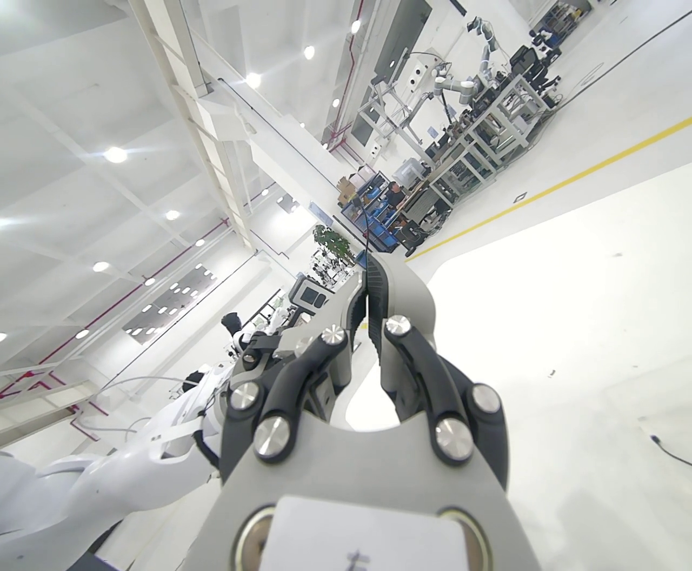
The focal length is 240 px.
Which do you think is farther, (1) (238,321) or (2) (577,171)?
(1) (238,321)

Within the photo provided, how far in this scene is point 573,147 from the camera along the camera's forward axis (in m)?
2.370

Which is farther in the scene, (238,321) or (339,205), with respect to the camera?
(339,205)

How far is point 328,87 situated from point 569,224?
266.09 inches

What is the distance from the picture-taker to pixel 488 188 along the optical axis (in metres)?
3.558

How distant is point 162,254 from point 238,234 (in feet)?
5.816

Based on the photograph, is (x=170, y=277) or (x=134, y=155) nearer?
(x=134, y=155)

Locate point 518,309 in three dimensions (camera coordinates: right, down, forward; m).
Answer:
(0.268, 0.075, 0.424)

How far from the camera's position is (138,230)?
5121mm

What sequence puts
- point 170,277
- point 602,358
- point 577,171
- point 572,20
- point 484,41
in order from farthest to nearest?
point 170,277, point 572,20, point 484,41, point 577,171, point 602,358

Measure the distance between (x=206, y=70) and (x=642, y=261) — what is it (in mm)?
5032

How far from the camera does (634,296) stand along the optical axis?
292mm

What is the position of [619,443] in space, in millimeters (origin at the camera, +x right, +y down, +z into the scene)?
(223, 156, 212)

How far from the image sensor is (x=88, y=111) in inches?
123.92

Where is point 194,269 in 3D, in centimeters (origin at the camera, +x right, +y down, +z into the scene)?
(-465.7, 5.0, 648.9)

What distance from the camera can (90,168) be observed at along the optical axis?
3.710m

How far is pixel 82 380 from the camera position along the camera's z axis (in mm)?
5243

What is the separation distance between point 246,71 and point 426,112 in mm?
3325

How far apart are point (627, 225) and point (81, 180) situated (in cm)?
601.0

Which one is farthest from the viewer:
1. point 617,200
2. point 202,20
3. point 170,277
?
point 170,277

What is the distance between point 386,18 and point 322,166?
11.606 ft

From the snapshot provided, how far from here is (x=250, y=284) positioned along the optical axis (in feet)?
21.901

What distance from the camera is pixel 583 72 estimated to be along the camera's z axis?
12.075 ft
